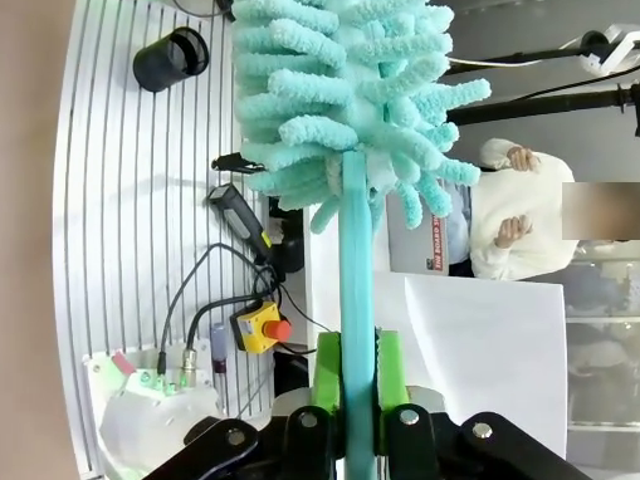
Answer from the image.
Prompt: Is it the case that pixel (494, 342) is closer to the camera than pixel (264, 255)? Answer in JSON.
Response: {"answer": true}

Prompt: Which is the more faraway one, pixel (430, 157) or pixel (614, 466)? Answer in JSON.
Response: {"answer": "pixel (614, 466)"}

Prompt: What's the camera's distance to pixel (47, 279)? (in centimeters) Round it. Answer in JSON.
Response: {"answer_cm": 42}

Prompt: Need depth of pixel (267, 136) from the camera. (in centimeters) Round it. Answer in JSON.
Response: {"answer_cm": 13}

